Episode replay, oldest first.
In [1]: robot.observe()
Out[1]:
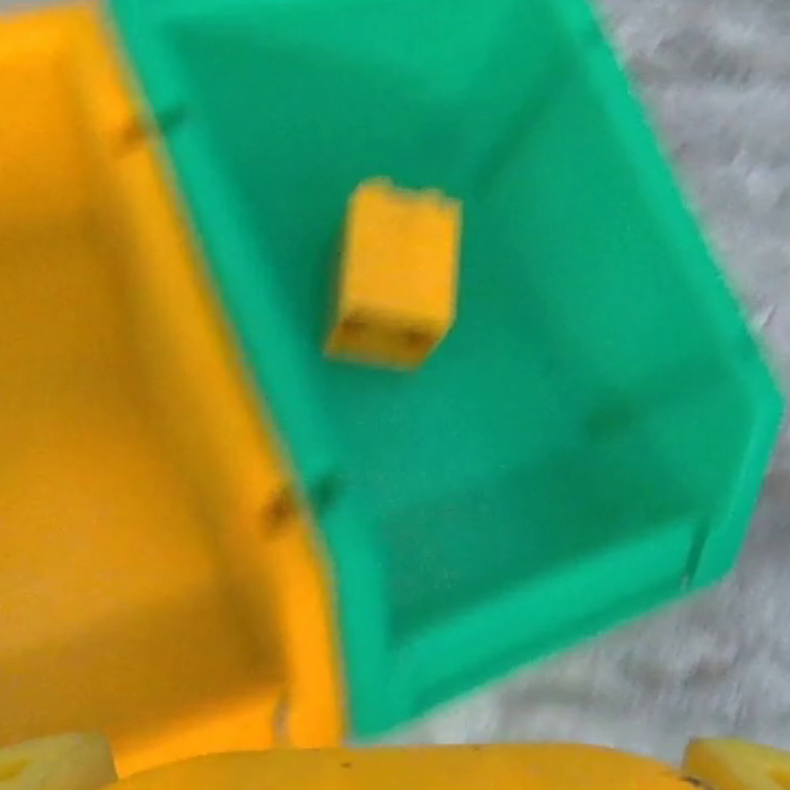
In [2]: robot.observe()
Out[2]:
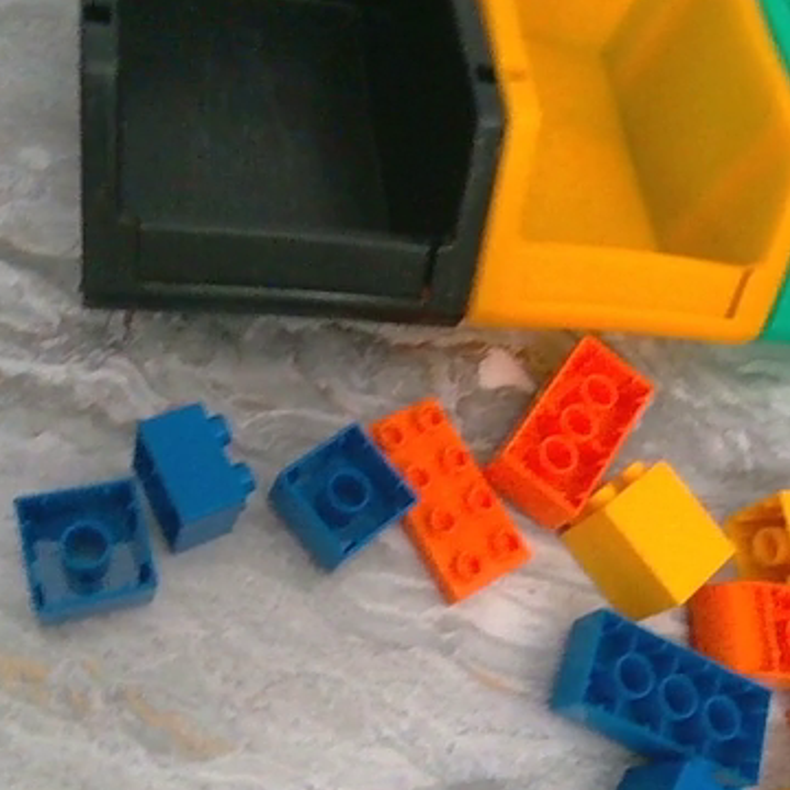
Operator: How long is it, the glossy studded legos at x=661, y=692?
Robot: Roughly 0.068 m.
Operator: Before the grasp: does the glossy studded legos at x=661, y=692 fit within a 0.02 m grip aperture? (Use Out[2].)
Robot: No.
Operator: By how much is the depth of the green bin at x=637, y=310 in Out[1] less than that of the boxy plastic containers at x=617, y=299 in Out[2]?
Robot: 0.064 m.
